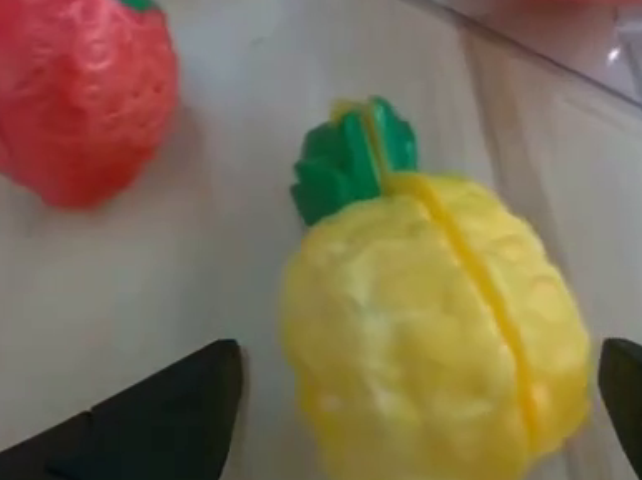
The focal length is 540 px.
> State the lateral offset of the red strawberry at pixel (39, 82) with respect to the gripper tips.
2.6 in to the left
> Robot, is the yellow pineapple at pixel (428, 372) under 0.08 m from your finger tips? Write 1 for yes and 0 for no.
1
